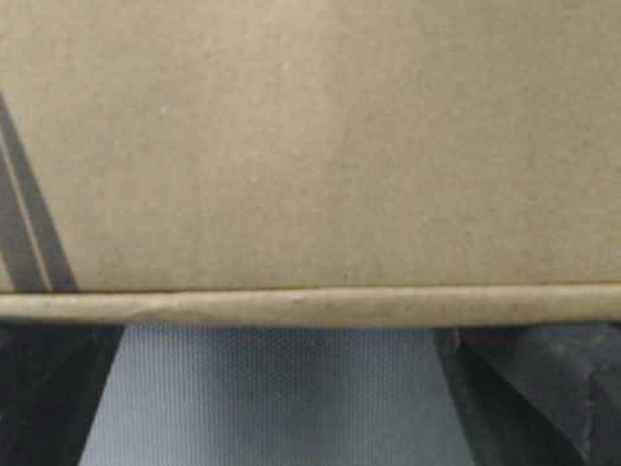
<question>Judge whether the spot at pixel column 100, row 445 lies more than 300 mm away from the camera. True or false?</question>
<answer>false</answer>
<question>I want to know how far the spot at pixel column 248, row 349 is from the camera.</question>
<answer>190 mm</answer>
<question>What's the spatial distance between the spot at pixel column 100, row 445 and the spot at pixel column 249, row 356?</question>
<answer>40 mm</answer>
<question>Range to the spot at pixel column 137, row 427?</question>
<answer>191 mm</answer>
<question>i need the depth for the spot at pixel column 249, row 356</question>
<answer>190 mm</answer>
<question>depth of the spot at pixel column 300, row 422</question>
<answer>187 mm</answer>
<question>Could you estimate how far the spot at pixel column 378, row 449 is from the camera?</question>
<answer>189 mm</answer>
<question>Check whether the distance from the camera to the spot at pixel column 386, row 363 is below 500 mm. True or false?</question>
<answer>true</answer>
